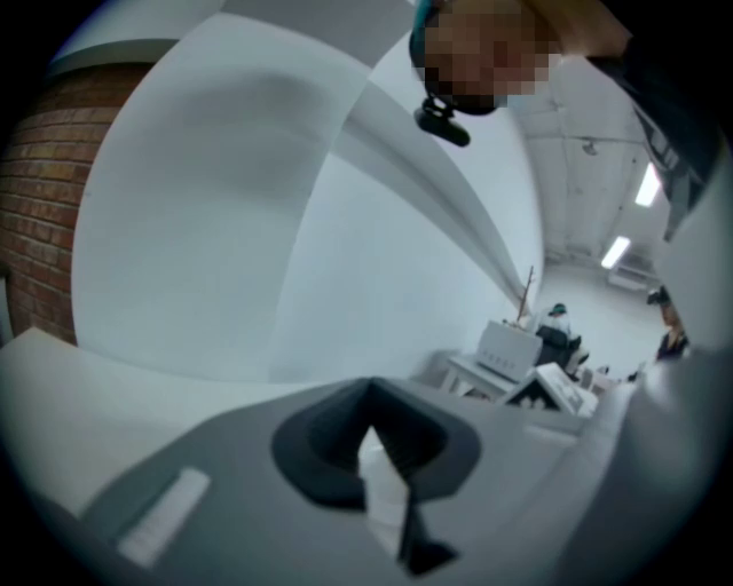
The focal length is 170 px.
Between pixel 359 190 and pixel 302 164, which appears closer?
pixel 302 164

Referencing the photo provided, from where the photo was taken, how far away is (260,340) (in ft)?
0.859

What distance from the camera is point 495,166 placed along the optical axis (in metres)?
0.638

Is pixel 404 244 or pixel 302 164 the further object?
pixel 404 244

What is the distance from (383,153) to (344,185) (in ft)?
0.637

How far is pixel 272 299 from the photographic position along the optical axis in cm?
25.9

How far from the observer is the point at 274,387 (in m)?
0.278

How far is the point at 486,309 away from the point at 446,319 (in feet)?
2.211

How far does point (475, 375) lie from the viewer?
2.154ft

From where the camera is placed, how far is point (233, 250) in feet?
0.691

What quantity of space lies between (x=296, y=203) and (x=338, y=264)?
26.0cm

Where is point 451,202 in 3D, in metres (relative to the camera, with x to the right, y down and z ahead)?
(0.385, -0.418, 0.693)

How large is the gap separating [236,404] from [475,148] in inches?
41.41

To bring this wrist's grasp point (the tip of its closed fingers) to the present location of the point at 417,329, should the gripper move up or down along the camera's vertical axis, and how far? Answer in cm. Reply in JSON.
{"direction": "down", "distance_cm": 11.8}

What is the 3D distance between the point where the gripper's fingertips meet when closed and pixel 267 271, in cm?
22.9

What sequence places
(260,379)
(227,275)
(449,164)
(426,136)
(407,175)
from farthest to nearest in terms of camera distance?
(407,175), (449,164), (426,136), (260,379), (227,275)

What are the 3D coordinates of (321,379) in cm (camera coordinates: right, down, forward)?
(-16.3, 30.4, 55.7)

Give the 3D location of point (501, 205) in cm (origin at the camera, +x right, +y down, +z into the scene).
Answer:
(71.5, -47.1, 73.2)

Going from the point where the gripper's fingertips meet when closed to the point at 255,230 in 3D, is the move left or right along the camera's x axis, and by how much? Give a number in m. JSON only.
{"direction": "left", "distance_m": 0.173}

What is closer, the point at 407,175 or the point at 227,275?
the point at 227,275

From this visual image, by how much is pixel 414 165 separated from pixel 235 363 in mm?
777

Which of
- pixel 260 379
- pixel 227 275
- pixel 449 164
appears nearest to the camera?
pixel 227 275

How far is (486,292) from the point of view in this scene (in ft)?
3.939

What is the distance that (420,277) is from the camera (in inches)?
27.89

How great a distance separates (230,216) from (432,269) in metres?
0.726

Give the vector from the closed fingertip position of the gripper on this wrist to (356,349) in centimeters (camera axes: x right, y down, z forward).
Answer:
(-4.8, 15.5, 50.1)

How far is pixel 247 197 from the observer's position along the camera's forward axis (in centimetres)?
20.3
